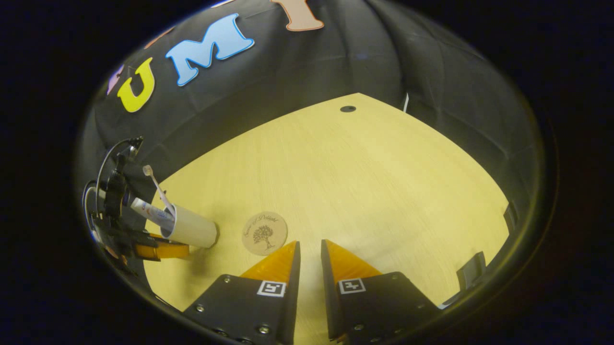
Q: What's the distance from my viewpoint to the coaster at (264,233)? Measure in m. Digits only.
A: 0.246
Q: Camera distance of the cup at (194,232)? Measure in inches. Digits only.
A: 8.2
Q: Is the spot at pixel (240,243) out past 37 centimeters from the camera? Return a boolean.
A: false
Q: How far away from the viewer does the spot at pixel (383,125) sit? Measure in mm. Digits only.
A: 371
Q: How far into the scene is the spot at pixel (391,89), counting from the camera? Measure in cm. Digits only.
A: 55.2
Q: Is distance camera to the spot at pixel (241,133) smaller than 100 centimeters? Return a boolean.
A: true
